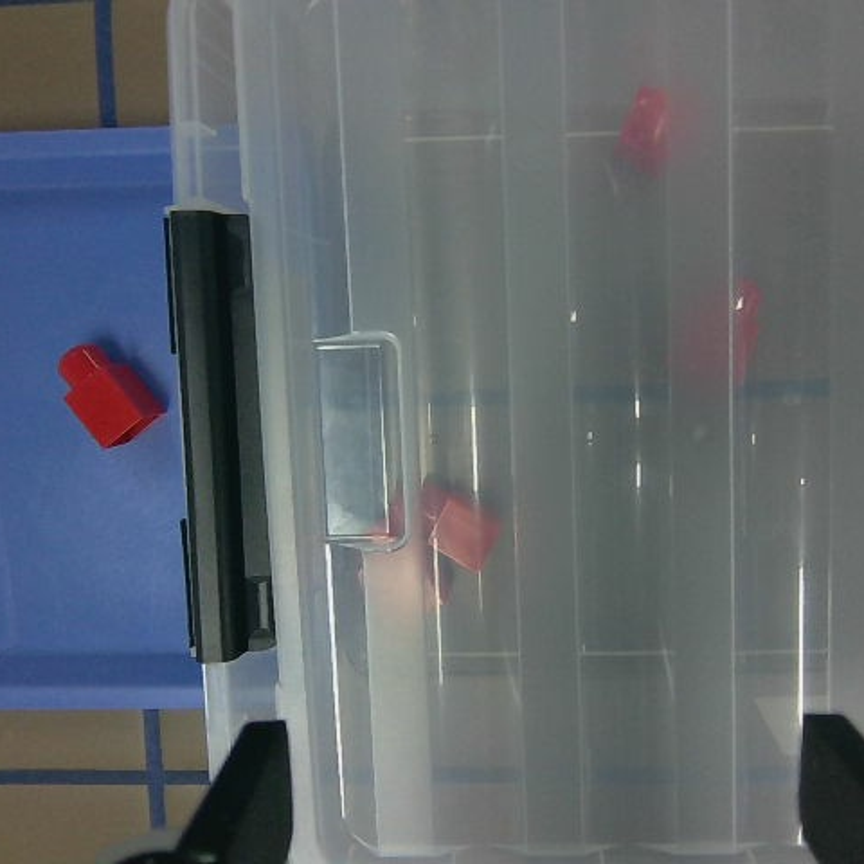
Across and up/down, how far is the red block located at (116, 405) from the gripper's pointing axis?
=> Left by 209 mm / up by 40 mm
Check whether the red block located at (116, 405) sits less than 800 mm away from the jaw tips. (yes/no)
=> Yes
